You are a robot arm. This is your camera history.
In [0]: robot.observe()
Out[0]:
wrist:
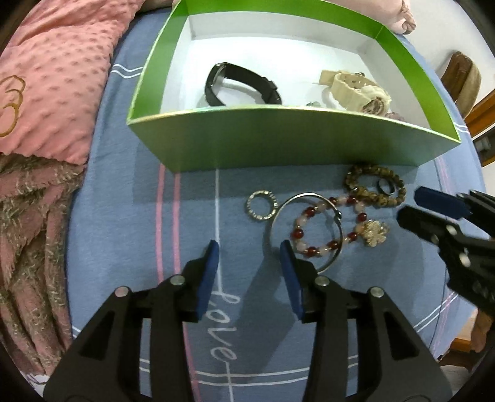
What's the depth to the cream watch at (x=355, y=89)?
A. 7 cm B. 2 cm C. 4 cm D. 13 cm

D. 13 cm

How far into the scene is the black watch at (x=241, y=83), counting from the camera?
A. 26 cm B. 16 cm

B. 16 cm

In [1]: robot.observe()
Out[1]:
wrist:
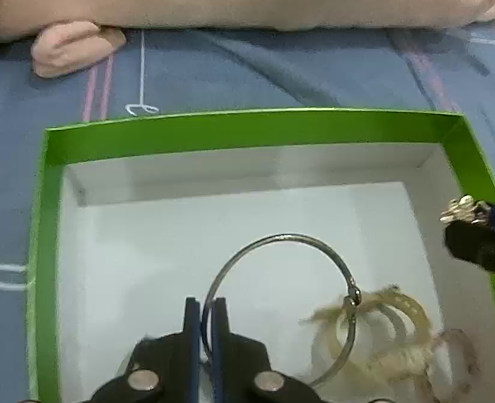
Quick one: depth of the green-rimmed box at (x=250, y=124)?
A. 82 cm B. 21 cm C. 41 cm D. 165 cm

B. 21 cm

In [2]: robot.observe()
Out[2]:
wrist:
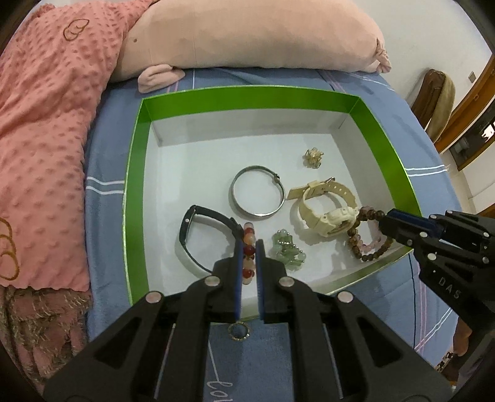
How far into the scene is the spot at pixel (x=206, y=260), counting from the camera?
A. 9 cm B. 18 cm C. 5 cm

B. 18 cm

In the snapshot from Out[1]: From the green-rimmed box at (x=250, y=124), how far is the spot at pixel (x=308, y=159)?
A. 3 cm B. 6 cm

B. 6 cm

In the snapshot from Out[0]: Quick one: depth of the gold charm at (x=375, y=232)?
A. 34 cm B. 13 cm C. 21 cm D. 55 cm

B. 13 cm

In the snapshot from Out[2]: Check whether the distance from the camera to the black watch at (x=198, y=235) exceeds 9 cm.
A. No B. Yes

B. Yes

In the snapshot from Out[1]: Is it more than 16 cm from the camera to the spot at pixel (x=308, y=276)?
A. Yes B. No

A. Yes

